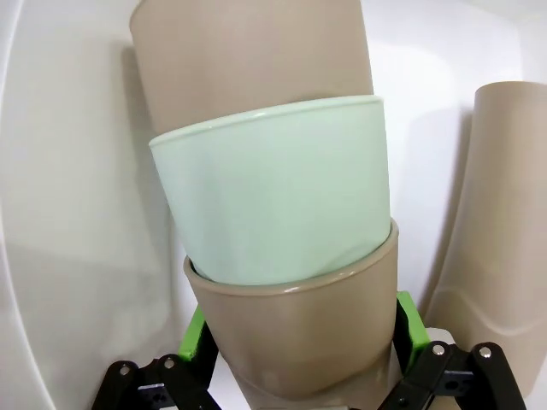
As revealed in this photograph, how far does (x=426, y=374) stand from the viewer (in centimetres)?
7.6

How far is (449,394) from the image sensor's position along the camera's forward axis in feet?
0.269

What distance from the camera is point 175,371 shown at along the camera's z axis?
0.088 meters

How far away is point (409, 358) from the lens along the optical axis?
0.094 m

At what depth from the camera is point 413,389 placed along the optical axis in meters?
0.072

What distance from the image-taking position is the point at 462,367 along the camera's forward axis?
0.080 metres
